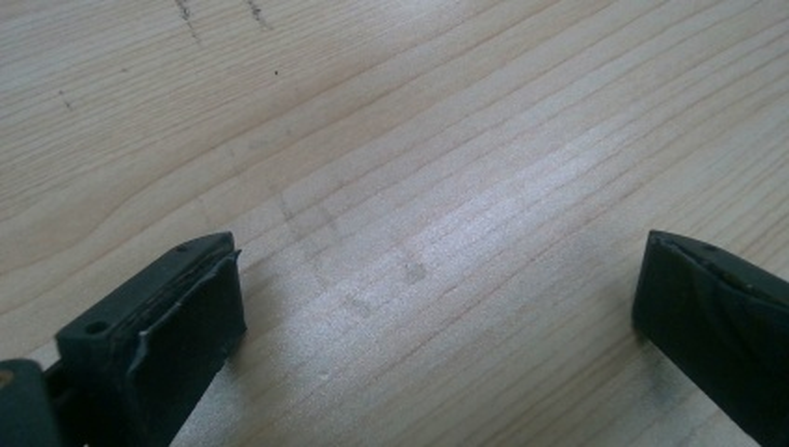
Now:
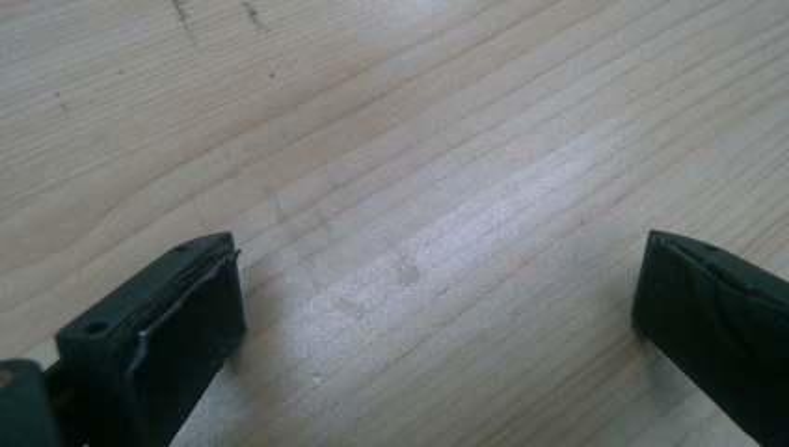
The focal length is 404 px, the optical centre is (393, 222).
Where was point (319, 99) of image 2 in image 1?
[323, 97]
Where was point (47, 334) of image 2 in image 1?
[53, 333]
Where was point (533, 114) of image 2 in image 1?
[538, 112]
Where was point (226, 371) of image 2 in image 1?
[230, 370]
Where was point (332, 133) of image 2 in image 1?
[337, 131]
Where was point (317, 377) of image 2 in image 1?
[324, 374]
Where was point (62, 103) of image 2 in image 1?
[66, 101]
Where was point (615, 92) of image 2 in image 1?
[620, 89]
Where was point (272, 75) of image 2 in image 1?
[277, 73]
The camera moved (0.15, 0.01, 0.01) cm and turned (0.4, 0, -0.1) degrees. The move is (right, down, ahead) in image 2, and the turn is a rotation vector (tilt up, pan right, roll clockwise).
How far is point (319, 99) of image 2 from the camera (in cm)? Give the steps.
Same point in image 1: (323, 97)
Lens distortion: small
Without the rotation = (323, 97) rotated by (-0.4, 0, 0.1) degrees = (323, 100)
Shift in x = 323 − 319 = 4 px, too small to triangulate
Depth by eye ≈ 12.0 cm
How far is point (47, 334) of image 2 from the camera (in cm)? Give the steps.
Same point in image 1: (53, 333)
Lens distortion: small
Without the rotation = (53, 333) rotated by (-0.4, 0, 0.1) degrees = (52, 335)
Shift in x = 52 − 47 = 5 px, too small to triangulate
Depth by eye ≈ 9.6 cm
